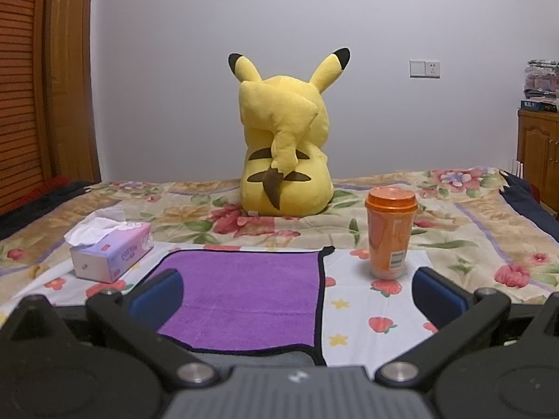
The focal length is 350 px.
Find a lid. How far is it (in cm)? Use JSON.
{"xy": [382, 198], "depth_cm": 50.0}
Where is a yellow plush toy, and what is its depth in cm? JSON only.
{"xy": [286, 179], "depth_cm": 83.5}
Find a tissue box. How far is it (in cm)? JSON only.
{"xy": [103, 261], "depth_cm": 49.8}
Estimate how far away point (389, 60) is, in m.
1.707
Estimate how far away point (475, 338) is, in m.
0.066
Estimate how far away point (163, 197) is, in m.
1.053
